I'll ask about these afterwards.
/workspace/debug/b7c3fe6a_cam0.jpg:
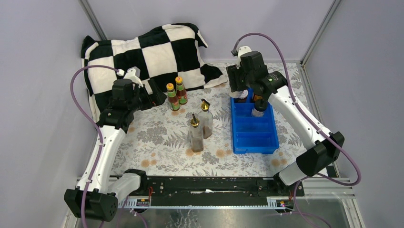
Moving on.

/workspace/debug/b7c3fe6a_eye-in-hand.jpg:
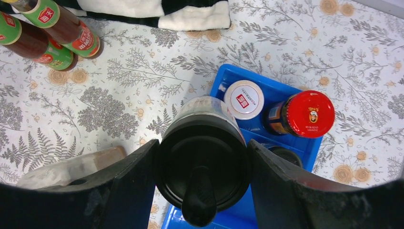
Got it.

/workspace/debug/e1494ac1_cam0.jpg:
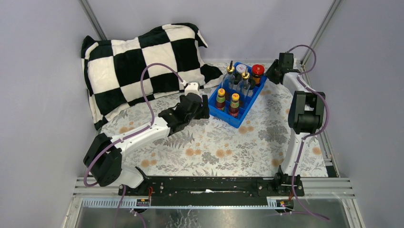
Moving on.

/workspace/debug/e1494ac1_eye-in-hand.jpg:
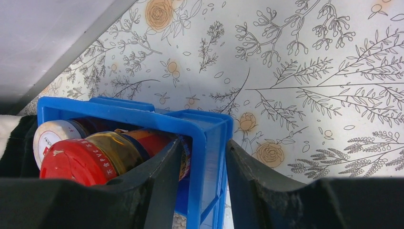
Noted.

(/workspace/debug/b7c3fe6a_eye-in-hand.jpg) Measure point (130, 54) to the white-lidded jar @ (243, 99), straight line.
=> 9.9 in
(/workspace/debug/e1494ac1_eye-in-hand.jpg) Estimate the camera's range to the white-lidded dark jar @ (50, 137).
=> 7.3 in
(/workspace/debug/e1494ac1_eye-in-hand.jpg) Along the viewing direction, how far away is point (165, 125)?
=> 5.8 in
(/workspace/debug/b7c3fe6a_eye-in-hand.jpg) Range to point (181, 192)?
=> 5.0 in
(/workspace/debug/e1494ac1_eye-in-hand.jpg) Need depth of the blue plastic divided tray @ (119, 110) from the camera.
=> 6.4 in
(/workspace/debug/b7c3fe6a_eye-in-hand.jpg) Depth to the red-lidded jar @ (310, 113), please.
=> 10.9 in
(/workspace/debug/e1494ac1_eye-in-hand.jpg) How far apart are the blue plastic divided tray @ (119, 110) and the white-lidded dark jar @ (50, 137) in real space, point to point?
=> 3.1 in
